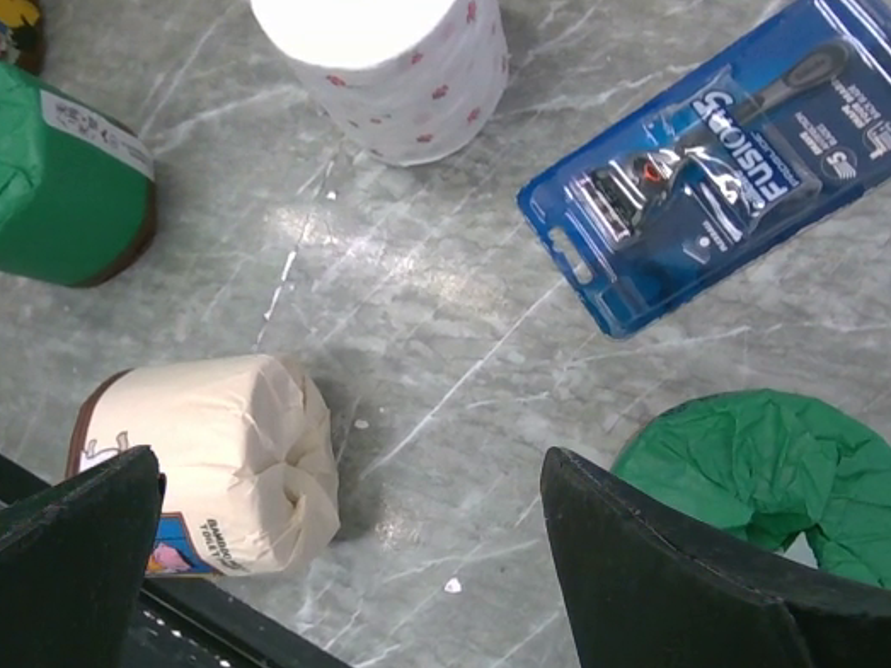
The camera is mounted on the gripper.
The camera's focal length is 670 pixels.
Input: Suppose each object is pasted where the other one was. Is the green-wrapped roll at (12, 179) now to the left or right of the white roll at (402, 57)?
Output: right
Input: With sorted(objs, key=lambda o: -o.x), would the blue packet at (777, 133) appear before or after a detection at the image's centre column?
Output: before
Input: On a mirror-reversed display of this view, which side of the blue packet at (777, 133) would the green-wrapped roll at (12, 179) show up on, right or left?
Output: right
